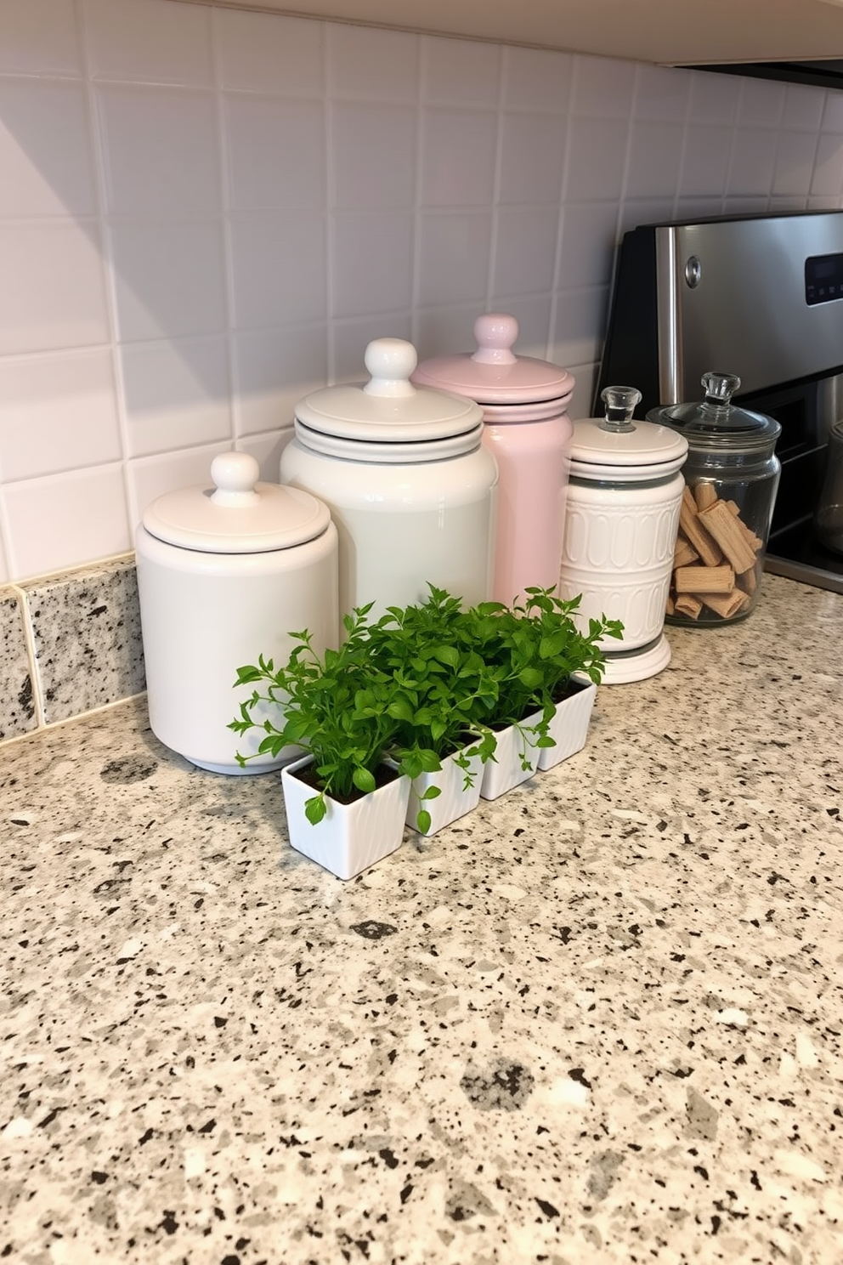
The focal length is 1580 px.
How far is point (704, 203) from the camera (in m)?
1.579
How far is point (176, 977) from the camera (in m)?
0.928
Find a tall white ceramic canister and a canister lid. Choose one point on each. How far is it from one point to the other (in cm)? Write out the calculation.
Tall white ceramic canister: pixel (229, 603), depth ~ 102.7 cm
Canister lid: pixel (236, 513), depth ~ 105.3 cm
Gap across the image ~ 6.0 cm
Depth gap = 105.3 - 102.7 = 2.6 cm
Straight-line distance = sqrt(gap across the image**2 + depth gap**2) = sqrt(6.0**2 + 2.6**2) = 6.5 cm
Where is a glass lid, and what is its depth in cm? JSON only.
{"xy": [719, 419], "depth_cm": 134.9}
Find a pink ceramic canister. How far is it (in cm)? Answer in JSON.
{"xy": [516, 447], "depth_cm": 115.8}
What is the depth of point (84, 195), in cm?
104.6
